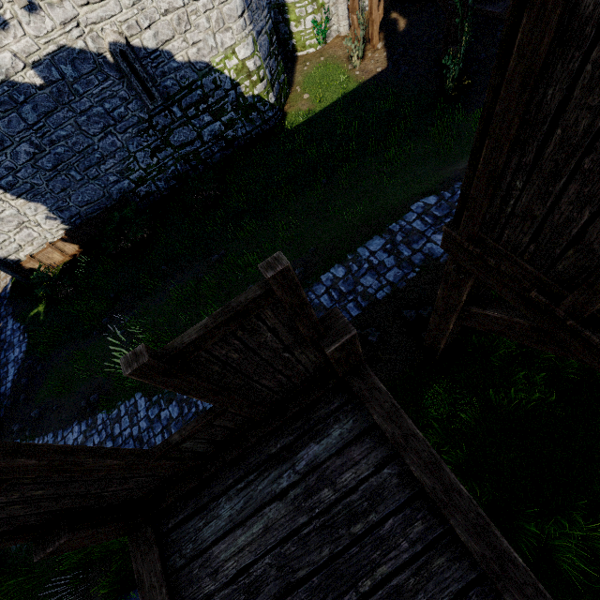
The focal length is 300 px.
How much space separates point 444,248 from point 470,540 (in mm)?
2688

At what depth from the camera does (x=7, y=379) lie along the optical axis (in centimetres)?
1195

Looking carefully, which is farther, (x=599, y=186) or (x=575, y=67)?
(x=599, y=186)

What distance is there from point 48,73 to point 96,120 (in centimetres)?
176

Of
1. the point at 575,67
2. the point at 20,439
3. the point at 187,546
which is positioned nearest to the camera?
the point at 575,67

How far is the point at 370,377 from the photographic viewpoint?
3.48 m

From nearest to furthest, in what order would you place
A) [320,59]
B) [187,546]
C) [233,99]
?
[187,546], [233,99], [320,59]

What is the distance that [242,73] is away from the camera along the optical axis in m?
13.1

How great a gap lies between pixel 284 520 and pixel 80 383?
402 inches

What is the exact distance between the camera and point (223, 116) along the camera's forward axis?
14.0 meters

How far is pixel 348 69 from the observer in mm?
16078

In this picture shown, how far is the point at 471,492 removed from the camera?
4301 mm

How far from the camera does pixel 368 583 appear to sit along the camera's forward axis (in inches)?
107

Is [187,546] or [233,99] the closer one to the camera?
[187,546]

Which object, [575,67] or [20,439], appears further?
[20,439]

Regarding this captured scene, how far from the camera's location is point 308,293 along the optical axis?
7.48m

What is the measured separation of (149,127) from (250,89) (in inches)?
191

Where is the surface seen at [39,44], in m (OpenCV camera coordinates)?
(-8.35, -8.20, 9.63)

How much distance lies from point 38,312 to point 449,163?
17.3 metres

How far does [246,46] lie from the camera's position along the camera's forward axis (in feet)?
41.1

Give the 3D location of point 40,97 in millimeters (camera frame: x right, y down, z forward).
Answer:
(-9032, -7072, 10453)

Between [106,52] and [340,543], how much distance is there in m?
15.2

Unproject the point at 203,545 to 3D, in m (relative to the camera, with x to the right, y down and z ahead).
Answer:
(-1.03, 2.62, 3.20)
